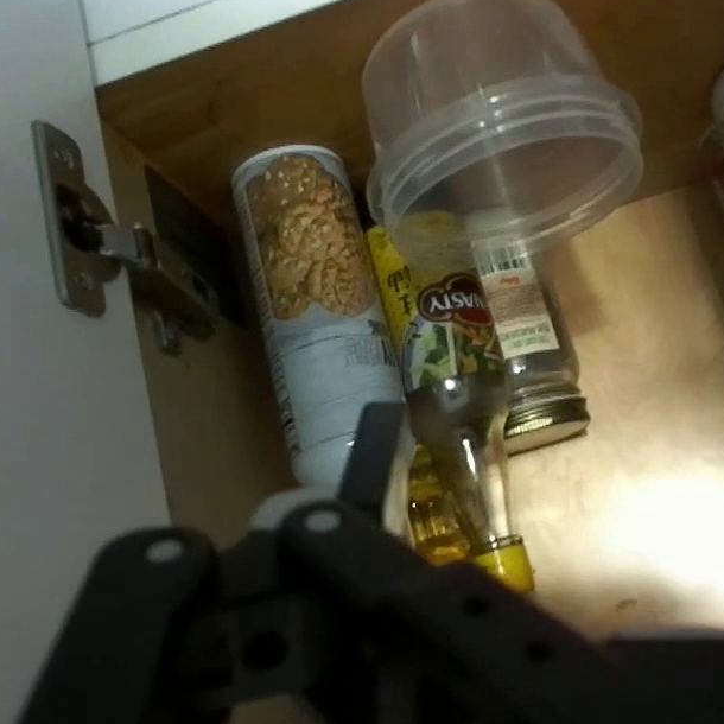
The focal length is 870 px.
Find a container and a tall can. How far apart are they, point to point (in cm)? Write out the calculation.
Container: pixel (495, 113), depth ≈ 31.4 cm
Tall can: pixel (312, 279), depth ≈ 39.2 cm
Difference across the image ≈ 9.7 cm
Depth difference = 39.2 - 31.4 = 7.8 cm
Distance = √(difference across the image² + depth difference²) = √(9.7² + 7.8²) = 12.4 cm
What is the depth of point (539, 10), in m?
0.35
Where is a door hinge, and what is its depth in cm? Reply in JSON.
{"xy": [86, 232], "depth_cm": 29.1}
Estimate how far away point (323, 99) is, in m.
0.39
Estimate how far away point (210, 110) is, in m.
0.37
